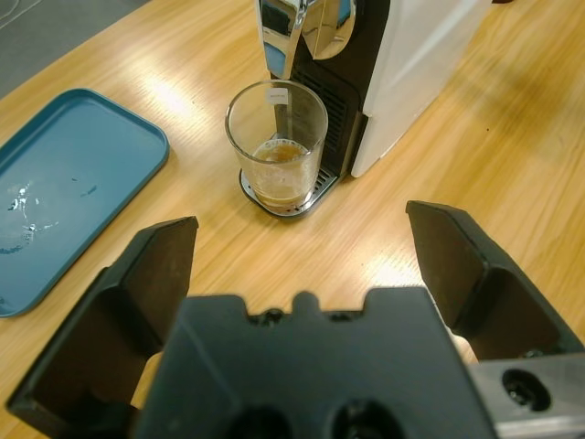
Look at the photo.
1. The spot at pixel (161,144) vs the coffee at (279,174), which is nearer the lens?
The coffee at (279,174)
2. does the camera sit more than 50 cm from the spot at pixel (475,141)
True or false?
False
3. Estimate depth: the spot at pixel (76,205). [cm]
Roughly 28 cm
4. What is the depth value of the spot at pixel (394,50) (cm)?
Roughly 15 cm
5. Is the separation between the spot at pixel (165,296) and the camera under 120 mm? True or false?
True
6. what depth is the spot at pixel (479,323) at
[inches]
Roughly 3 in
